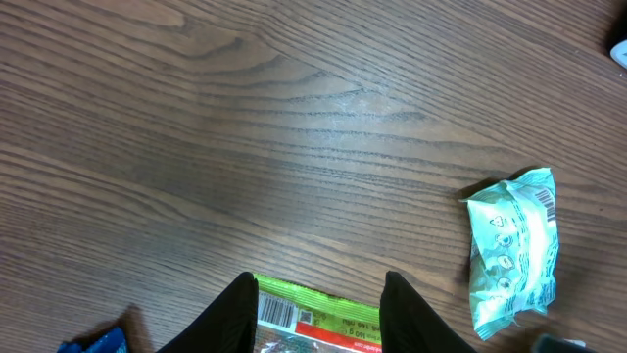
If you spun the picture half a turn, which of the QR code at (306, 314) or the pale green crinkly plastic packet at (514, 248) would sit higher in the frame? the QR code
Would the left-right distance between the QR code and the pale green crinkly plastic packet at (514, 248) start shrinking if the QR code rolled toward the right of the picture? yes
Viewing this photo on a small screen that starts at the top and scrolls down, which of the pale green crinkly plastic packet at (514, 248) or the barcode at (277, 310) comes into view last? the barcode
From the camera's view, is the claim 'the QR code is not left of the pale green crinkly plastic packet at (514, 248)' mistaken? yes
